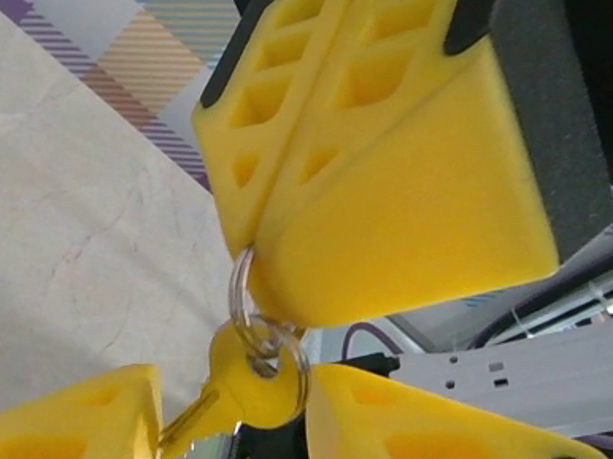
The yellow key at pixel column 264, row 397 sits 8cm from the camera.
